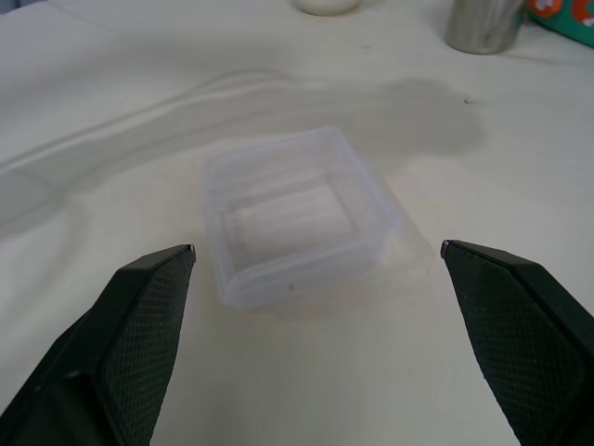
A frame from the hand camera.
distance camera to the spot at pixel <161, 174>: 11.6 inches
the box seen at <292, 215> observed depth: 9.9 inches
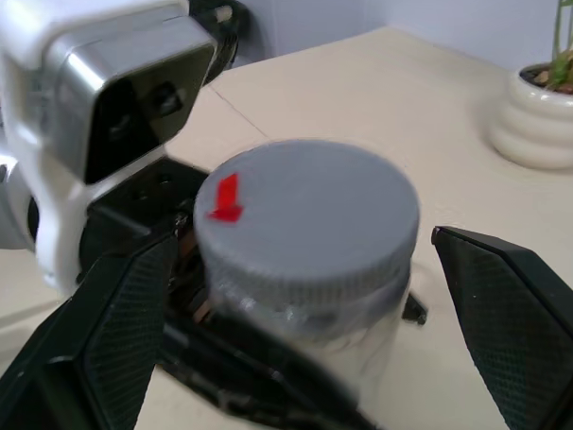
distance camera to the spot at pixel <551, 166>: 13.9 inches
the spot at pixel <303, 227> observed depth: 3.1 inches
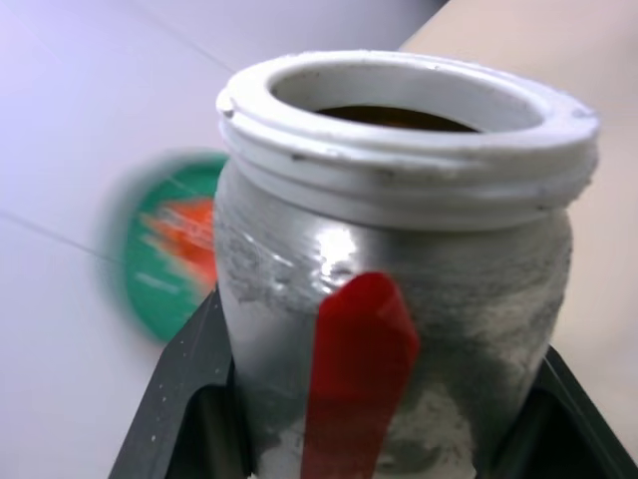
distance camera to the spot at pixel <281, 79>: 2.4 inches
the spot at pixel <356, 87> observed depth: 2.6 inches
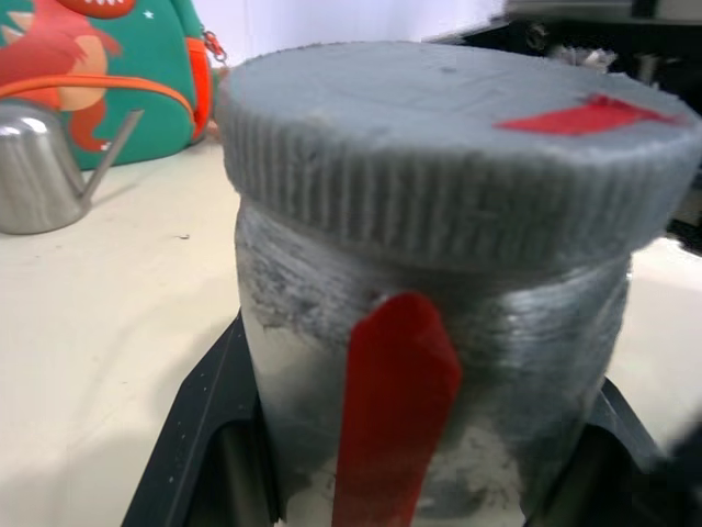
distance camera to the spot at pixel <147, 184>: 14.6 inches
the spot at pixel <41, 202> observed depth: 11.8 inches
